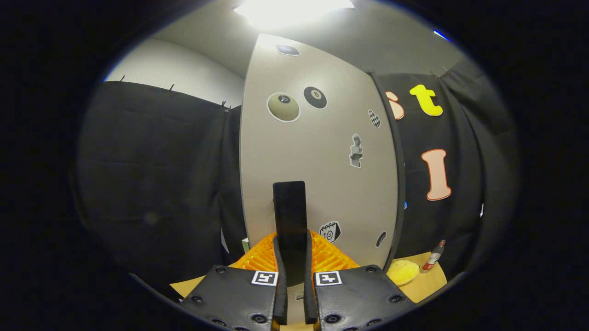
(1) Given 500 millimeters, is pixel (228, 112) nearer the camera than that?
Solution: nope
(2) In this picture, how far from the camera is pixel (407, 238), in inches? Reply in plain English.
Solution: The distance from the camera to pixel (407, 238) is 20.9 inches.
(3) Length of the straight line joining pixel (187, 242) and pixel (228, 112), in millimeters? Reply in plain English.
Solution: Straight-line distance, pixel (187, 242) to pixel (228, 112): 1221 millimeters.
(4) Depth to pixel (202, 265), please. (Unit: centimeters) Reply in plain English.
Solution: The camera is separated from pixel (202, 265) by 70.2 centimeters.
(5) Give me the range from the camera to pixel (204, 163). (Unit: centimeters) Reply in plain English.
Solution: From where the picture was taken, pixel (204, 163) is about 93.6 centimeters away.
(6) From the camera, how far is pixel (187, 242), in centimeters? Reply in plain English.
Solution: The z-distance from the camera to pixel (187, 242) is 68.3 centimeters.
